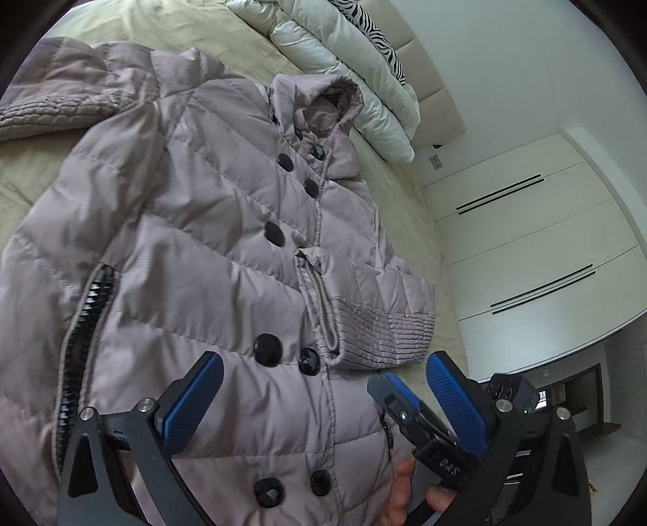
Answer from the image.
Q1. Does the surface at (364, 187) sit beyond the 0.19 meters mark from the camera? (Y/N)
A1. Y

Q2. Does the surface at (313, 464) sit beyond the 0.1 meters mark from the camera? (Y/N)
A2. Y

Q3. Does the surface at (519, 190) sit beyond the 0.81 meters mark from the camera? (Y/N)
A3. Y

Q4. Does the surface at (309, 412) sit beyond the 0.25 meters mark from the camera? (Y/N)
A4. N

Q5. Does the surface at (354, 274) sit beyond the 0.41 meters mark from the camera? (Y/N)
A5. N

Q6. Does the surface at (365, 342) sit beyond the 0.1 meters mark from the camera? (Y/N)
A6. Y

